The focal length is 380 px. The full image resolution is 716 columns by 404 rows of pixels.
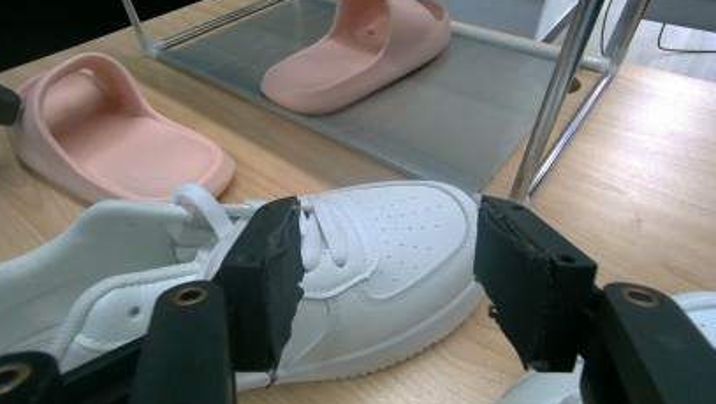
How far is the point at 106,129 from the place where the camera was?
0.34 m

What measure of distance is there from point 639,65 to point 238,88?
429 millimetres

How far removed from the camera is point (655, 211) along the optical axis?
0.890 feet

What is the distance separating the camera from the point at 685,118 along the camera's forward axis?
0.34 m

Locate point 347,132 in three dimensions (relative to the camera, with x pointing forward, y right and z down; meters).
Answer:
(0.347, -0.010, -0.063)

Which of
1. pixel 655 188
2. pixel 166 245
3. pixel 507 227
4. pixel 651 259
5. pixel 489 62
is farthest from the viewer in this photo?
pixel 489 62

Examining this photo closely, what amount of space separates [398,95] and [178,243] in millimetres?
270

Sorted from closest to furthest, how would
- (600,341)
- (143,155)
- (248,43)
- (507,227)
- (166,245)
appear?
(600,341) → (507,227) → (166,245) → (143,155) → (248,43)

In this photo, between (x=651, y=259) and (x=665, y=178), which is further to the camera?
(x=665, y=178)

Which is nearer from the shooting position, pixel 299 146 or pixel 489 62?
pixel 299 146

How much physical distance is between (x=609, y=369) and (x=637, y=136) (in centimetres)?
34.3

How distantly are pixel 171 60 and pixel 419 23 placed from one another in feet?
0.97

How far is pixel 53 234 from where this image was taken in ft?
0.92

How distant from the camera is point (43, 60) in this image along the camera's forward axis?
489mm

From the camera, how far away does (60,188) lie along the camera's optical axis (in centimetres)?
31.6

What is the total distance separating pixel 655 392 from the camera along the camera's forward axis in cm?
4.8

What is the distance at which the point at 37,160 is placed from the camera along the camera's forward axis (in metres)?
0.30

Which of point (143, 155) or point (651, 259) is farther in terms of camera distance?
point (143, 155)

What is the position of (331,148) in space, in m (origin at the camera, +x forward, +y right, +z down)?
(0.335, -0.023, -0.047)

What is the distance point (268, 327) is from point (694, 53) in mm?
2323

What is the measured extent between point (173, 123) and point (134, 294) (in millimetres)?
252

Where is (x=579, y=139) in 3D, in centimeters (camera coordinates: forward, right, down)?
(32.8, 19.1, -5.4)

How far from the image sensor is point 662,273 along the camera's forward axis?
23.8 cm
